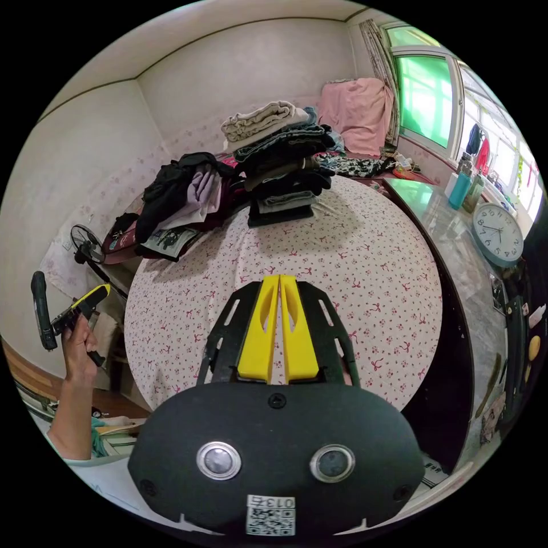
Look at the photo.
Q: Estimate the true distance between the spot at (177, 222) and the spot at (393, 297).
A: Just about 72.9 centimetres.
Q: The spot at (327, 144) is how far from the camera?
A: I'd estimate 34.8 centimetres.
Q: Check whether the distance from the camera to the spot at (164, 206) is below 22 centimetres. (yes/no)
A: no
